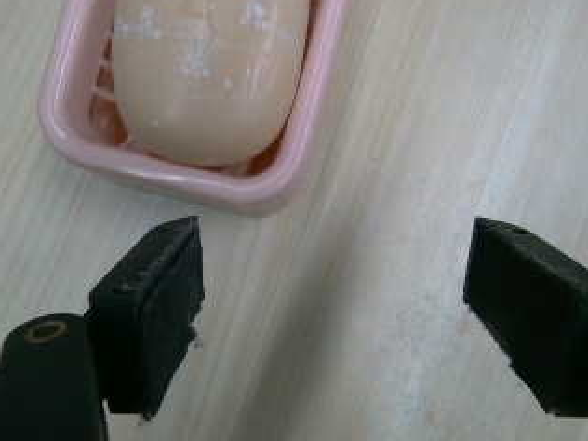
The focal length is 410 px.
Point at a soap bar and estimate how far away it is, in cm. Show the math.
Location: (211, 47)
Endpoints: (114, 80), (298, 80)
Span in pixels = 298 - 114 = 184 px
Actual span ≈ 5.4 cm
Distance from the camera = focal length · actual span / span in pixels = 410 · 5.4 / 184 = 12.0 cm
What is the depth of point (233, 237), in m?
0.152
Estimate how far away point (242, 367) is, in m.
0.150
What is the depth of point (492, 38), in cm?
15.8
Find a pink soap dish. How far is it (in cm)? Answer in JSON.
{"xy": [248, 187], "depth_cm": 12.1}
